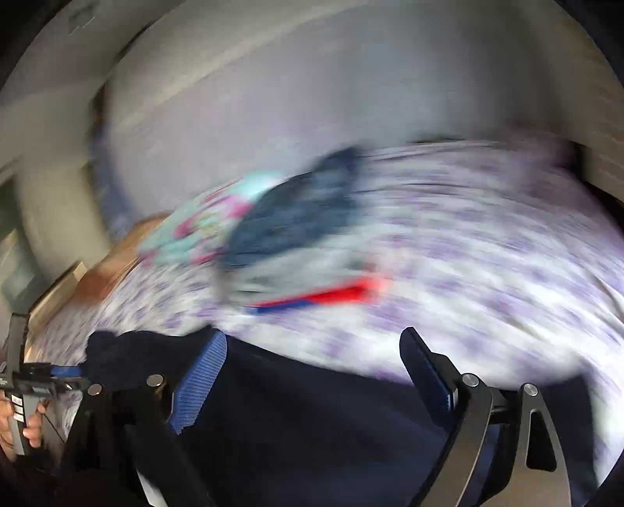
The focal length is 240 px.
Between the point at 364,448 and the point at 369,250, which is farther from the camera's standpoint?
the point at 369,250

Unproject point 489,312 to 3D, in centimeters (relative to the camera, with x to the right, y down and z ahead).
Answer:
(18.9, 5.0, 20.3)

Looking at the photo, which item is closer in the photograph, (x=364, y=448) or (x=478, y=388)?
(x=478, y=388)

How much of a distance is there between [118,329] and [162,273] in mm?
189

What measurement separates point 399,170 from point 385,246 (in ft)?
1.028

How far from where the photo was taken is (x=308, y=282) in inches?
12.57

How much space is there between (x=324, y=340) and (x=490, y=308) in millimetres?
188

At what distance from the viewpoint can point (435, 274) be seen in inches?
11.00

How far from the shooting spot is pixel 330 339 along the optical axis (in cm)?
24.7

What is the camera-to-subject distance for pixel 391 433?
0.139 meters

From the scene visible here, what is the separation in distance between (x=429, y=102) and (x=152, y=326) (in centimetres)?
86.8

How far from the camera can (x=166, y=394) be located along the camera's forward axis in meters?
0.061

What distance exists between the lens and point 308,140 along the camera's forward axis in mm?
731

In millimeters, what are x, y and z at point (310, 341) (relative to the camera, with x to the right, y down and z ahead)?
(-3, 83, 254)

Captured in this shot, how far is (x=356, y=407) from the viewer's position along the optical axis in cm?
16.6

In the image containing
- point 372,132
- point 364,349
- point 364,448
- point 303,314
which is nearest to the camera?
point 364,448

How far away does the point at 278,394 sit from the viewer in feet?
0.621

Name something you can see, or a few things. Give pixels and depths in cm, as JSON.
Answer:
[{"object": "pale padded headboard", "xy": [312, 94], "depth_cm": 62.5}]
